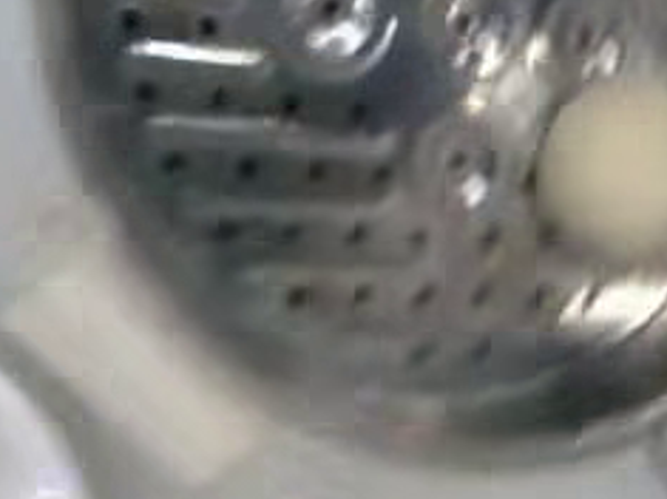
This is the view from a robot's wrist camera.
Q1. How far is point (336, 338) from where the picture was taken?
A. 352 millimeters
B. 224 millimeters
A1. A

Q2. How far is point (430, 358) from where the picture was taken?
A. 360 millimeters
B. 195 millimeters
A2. A

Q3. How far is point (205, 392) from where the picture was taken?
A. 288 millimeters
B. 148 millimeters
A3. A

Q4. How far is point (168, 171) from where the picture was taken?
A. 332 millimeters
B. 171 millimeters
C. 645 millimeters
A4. A

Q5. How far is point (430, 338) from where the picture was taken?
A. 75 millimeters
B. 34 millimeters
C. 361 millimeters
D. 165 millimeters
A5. C

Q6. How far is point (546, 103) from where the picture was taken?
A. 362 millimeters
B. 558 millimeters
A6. A

